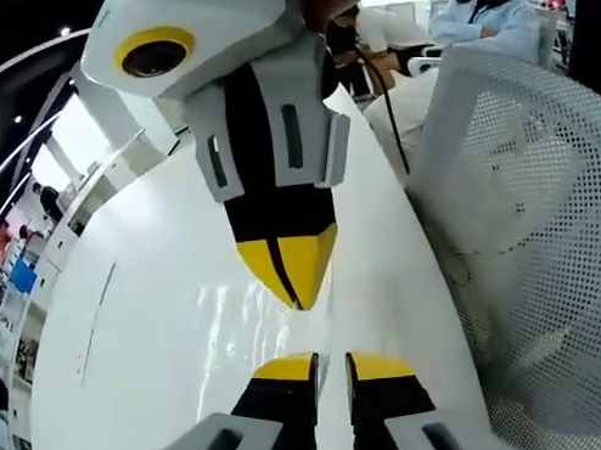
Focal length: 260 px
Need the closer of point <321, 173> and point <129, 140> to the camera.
point <321, 173>
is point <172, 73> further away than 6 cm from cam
yes
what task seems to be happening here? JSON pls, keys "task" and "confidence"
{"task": "holding or moving a second yellow-tipped gripper device in front of the camera's own gripper, maybe a demo or handover", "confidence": "low"}
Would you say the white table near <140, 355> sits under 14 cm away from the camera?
no
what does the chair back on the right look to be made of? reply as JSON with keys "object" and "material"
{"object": "chair back", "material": "mesh, probably plastic or fabric"}
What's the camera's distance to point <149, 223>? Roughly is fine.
51 cm
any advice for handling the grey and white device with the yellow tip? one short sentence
Hold it by its solid body and keep the round camera-like lens clear of the jaws.
